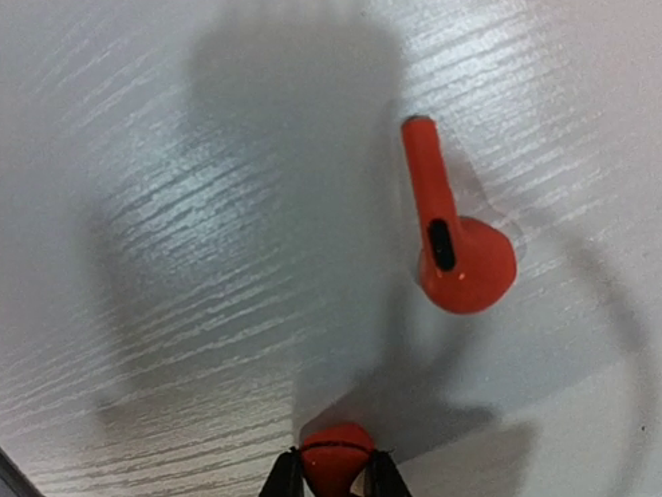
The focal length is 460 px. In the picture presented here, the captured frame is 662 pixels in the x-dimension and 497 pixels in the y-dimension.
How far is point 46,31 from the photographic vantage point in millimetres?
73

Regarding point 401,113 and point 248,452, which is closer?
point 401,113

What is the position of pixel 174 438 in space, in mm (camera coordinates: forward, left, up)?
(103, 39, -47)

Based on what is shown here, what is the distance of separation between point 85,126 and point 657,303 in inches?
4.75

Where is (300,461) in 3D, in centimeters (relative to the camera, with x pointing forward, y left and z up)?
(8.9, 0.6, -4.5)

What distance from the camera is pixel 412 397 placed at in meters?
0.090

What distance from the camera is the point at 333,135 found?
75 millimetres

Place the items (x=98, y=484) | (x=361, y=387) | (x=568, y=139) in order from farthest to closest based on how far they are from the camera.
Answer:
1. (x=98, y=484)
2. (x=361, y=387)
3. (x=568, y=139)

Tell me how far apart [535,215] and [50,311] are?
10.7cm

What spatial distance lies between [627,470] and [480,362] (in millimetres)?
61

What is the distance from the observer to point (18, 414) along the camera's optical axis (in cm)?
11.1

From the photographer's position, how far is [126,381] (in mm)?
98

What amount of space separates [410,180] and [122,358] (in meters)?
0.075

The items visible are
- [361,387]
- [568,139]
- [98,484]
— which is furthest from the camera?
[98,484]

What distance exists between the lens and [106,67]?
0.243 feet

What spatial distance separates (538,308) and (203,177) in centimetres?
6.7

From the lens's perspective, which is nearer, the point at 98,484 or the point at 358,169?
the point at 358,169

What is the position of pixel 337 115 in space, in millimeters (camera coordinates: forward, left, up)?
(73, -1, 22)

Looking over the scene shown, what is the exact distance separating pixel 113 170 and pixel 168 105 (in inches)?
0.69

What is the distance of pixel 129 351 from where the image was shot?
9.5 centimetres

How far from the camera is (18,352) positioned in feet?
0.333

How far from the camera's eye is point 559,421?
8.9cm

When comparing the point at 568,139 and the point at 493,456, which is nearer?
the point at 568,139
